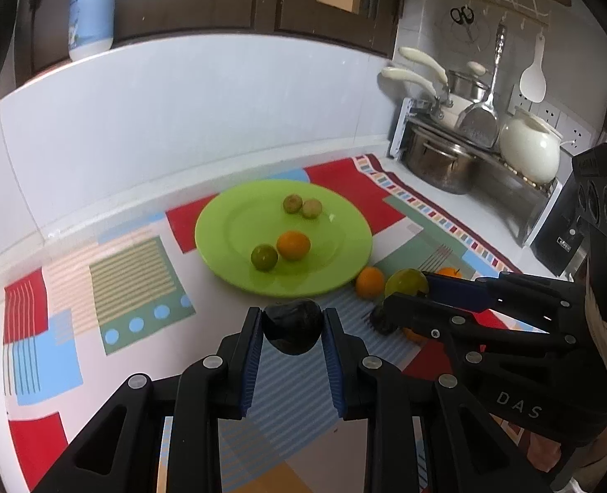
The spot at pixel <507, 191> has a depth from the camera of 20.7 inches.
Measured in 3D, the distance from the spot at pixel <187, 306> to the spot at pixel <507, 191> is 30.4 inches.
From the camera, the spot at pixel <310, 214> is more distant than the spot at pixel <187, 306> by 4.3 inches.
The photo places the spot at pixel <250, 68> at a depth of 11.0 inches.
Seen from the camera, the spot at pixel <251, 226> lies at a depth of 12.8 inches.
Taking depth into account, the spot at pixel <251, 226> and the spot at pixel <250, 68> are 8.7 inches apart.
